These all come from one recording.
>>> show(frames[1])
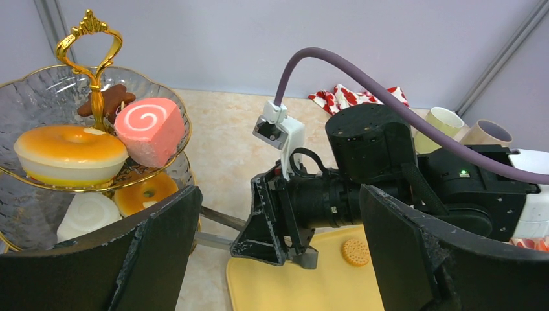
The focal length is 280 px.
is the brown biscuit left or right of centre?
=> left
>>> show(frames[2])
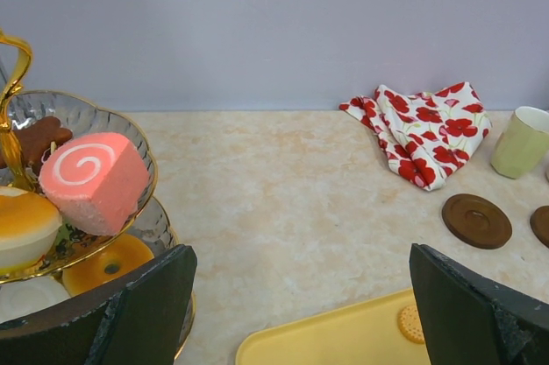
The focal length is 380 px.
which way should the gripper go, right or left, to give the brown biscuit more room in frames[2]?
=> right
